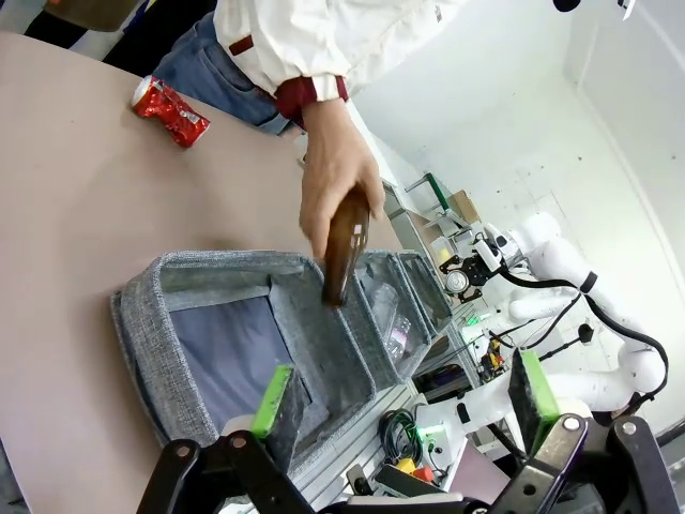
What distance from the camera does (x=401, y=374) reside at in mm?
608

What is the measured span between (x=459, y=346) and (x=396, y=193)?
3.023 ft

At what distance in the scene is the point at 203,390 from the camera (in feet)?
1.21

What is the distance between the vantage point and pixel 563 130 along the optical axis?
3.11 metres

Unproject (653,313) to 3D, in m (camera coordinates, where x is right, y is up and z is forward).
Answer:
(2.726, -0.442, 2.608)

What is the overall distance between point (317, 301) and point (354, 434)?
415 millimetres

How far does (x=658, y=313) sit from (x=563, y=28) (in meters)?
2.54

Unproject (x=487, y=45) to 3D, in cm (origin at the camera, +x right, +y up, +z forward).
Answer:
(108.3, 162.2, 244.7)

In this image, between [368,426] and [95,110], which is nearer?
[95,110]

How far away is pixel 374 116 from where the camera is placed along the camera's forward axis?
9.838 ft

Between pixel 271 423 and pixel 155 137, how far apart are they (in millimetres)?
509

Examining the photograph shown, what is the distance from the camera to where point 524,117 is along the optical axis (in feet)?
10.88

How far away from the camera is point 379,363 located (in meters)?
0.55

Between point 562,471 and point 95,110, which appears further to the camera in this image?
point 95,110

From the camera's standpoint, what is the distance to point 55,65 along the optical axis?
35.7cm

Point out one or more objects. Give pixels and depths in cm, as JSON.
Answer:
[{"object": "red can", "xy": [172, 110], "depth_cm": 49.2}, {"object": "bottle basket", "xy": [140, 322], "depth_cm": 28.7}]

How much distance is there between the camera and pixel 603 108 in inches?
109.38

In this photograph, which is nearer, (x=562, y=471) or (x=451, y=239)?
(x=562, y=471)
